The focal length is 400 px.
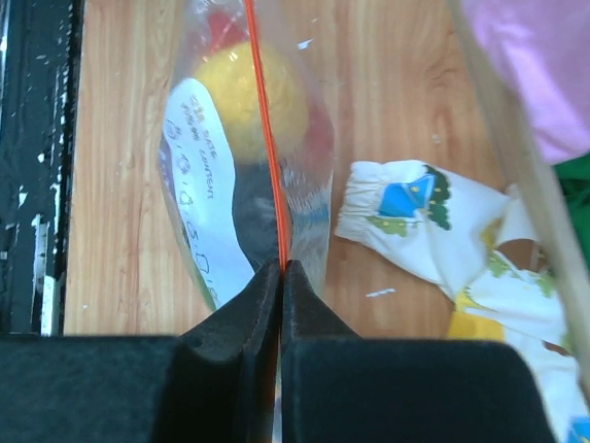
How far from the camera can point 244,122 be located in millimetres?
179

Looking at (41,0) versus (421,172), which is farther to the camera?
(41,0)

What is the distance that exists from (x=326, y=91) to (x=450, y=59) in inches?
5.00

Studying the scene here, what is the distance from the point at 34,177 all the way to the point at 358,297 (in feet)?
1.094

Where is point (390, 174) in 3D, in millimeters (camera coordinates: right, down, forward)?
(82, -40, 340)

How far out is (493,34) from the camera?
194 mm

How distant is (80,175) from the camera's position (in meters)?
0.390

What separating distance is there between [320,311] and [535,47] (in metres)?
0.164

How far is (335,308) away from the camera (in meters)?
0.368

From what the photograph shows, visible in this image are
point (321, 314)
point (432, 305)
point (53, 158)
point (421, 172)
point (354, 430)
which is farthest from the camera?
point (53, 158)

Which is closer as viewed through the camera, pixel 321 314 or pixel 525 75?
pixel 321 314

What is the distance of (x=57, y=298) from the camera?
1.244ft

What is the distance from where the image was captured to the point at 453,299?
352 mm

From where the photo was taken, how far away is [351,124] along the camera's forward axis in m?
0.387

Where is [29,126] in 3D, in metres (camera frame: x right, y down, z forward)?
(-0.264, -0.095, 0.397)

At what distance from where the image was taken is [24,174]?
15.41 inches

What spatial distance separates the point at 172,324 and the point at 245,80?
26.6 cm

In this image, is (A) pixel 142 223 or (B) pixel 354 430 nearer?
(B) pixel 354 430

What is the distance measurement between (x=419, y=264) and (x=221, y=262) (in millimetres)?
217

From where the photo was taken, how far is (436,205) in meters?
0.322

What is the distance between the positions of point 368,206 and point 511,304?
0.466 feet

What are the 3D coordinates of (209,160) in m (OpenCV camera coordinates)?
(-0.040, -0.029, 0.187)

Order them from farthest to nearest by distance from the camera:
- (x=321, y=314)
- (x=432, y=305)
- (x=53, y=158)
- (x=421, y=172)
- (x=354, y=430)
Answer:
(x=53, y=158) > (x=432, y=305) > (x=421, y=172) > (x=321, y=314) > (x=354, y=430)
